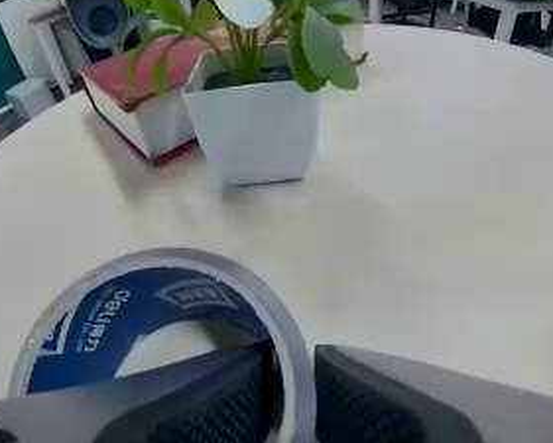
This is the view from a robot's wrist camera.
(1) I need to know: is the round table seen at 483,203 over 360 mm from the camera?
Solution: nope
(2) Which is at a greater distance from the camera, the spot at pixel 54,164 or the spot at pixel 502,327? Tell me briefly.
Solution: My answer is the spot at pixel 54,164.
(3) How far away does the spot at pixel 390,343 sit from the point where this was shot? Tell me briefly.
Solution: 119 mm.
